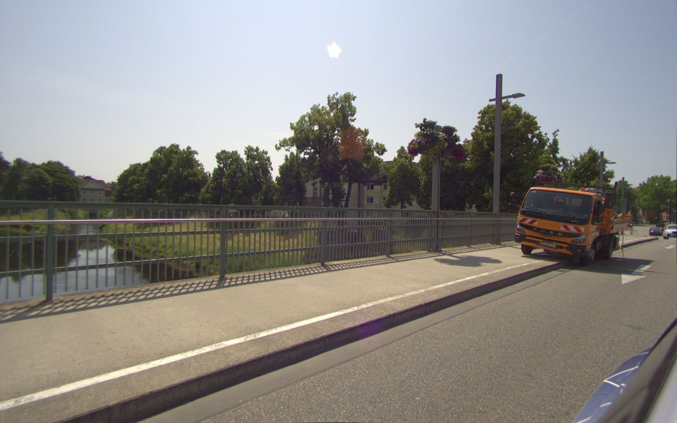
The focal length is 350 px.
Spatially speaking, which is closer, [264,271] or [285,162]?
[264,271]

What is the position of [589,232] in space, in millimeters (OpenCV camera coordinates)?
(7229, 694, 9908)

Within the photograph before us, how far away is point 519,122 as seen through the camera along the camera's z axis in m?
39.6

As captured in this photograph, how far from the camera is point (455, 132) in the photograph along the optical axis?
11874 millimetres

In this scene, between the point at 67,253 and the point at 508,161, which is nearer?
the point at 67,253

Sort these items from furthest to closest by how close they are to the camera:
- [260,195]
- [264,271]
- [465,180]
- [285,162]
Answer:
[260,195] > [285,162] > [465,180] > [264,271]

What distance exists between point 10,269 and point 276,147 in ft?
153

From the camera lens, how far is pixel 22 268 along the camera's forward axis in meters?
4.49

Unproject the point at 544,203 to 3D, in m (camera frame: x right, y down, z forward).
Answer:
(7.08, -0.11, 11.77)

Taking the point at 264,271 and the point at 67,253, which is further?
the point at 264,271

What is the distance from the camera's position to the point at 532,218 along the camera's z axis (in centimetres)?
1091

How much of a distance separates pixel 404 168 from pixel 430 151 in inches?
1607

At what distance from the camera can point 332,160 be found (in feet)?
161

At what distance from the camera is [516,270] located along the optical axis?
7976 mm

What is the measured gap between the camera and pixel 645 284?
7329mm

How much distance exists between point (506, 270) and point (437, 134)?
4.66m

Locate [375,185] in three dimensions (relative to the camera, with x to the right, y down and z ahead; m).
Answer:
(8.45, -4.31, 71.55)

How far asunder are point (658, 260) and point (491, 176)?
32843 mm

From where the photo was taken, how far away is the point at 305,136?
49.1m

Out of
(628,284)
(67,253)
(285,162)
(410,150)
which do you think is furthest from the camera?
(285,162)

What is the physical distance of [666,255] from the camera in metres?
13.8

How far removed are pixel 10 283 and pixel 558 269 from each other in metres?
11.2

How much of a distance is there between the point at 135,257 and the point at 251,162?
238 feet
